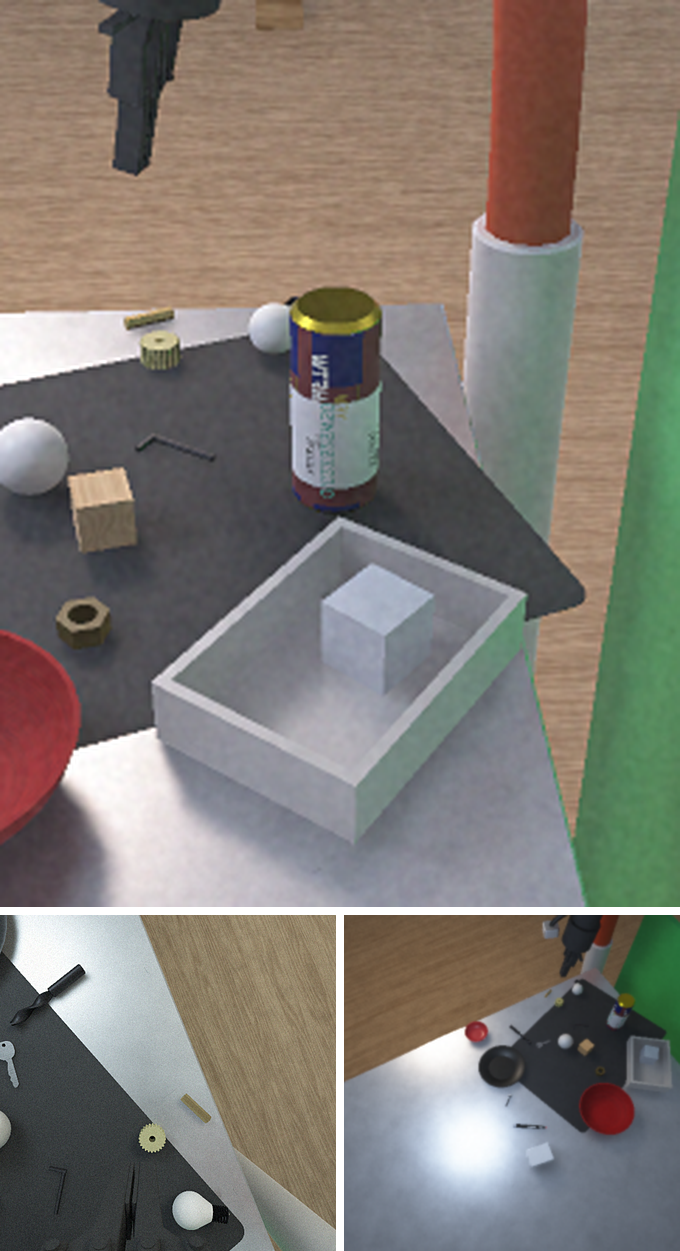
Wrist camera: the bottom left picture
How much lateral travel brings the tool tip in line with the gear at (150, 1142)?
0.3 inches to the right to line up with the gear at (150, 1142).
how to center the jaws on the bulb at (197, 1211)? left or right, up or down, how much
Approximately 2.1 inches to the right and 3.7 inches down.
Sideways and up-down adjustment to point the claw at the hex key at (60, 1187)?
Adjust 3.6 inches to the left and 3.6 inches down.
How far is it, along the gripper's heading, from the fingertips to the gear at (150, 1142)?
The gear at (150, 1142): 5.1 inches.
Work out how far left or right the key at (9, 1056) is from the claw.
Something like 5.8 inches to the left.
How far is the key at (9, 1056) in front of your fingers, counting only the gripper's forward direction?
Looks like 6.4 inches.
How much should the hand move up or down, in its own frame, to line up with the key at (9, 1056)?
Moving 1.9 inches up aligns it.
